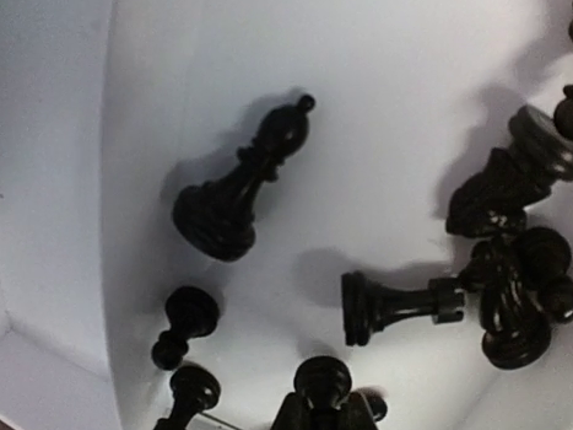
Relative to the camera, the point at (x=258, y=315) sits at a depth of 0.111 m.
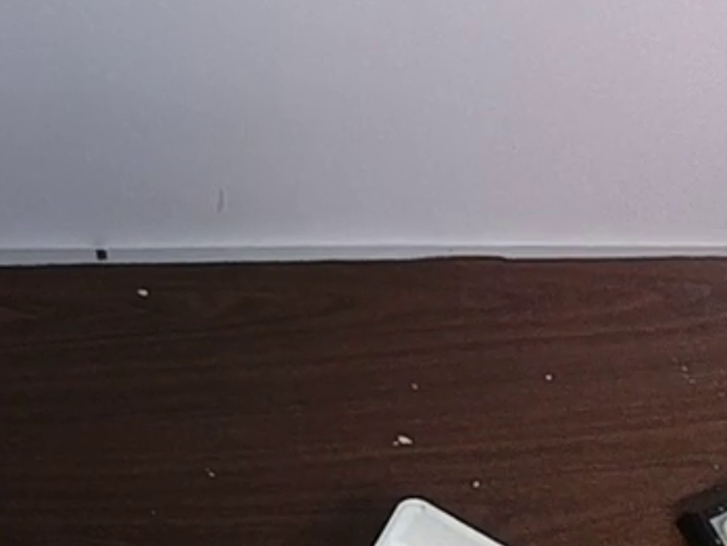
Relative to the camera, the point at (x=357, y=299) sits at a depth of 0.537 m.
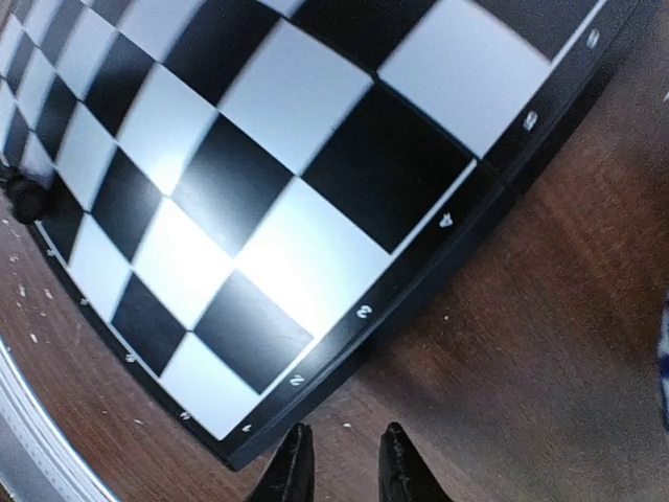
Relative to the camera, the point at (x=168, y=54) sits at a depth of 0.093 m.
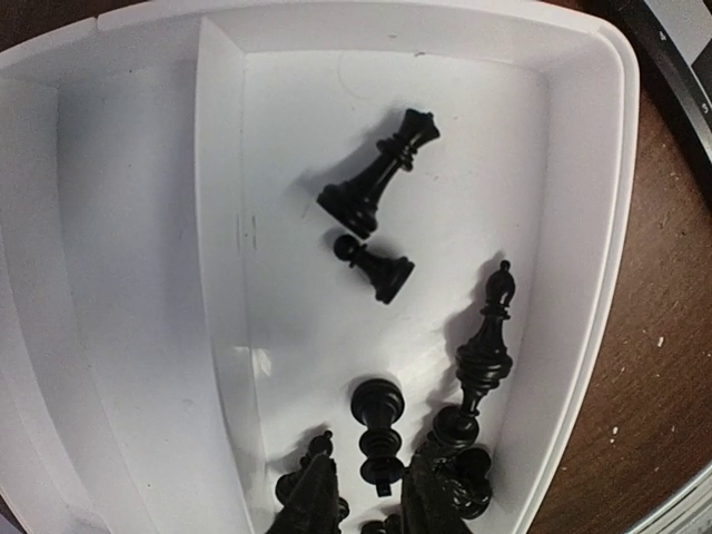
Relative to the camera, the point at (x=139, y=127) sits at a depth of 0.104 m.
